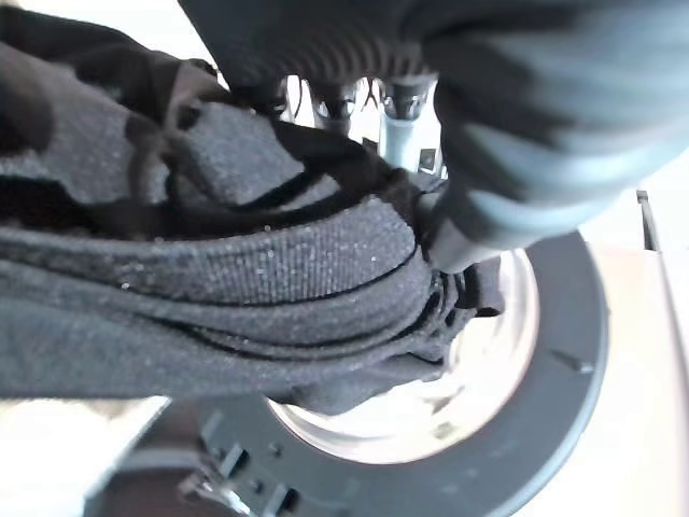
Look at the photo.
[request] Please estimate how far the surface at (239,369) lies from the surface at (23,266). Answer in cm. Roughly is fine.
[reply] 5cm
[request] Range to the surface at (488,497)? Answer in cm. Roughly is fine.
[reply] 24cm
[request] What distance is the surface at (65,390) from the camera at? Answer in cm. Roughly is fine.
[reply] 7cm
